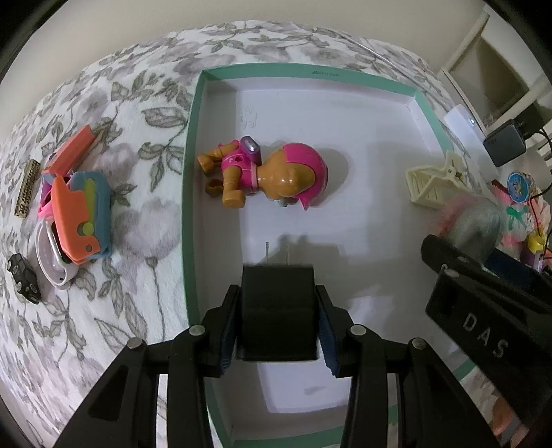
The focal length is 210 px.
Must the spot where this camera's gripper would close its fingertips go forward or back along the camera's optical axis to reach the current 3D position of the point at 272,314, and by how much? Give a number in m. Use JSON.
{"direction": "back", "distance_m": 0.038}

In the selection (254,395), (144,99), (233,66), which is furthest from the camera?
(144,99)

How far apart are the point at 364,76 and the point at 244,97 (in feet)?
0.390

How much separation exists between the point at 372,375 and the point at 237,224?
11.2 centimetres

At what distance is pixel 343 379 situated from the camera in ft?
0.389

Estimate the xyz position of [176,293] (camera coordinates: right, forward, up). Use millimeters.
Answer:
(-65, 126, -37)

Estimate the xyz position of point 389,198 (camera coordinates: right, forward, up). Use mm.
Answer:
(90, 148, 30)

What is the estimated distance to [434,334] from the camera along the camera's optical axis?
0.128 meters

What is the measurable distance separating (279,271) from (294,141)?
103mm

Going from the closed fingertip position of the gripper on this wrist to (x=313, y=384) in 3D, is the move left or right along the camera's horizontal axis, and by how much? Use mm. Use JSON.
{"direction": "right", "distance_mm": 26}

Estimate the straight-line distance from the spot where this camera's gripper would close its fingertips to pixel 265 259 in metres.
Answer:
0.022

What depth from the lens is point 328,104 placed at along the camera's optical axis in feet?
0.534

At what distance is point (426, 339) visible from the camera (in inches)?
5.01

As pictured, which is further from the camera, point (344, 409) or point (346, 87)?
point (346, 87)

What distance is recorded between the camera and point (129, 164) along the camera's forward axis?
5.56 inches

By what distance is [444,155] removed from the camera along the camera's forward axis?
14.8 centimetres

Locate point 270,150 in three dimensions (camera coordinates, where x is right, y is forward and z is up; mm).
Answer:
(-3, 148, 64)

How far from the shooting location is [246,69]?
140 millimetres

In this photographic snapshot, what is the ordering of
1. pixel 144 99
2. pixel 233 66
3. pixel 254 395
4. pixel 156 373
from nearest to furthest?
pixel 156 373
pixel 254 395
pixel 233 66
pixel 144 99

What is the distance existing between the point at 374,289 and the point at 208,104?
0.651ft

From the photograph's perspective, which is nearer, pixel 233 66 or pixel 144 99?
pixel 233 66

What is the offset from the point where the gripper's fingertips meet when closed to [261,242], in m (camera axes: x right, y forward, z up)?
(-0.008, 0.003, 0.031)

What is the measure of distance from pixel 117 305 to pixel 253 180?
0.435ft

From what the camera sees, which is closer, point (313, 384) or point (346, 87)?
point (313, 384)

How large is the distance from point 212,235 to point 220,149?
5.5 centimetres

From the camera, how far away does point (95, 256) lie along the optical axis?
4.57 inches

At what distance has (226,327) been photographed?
3.11 inches
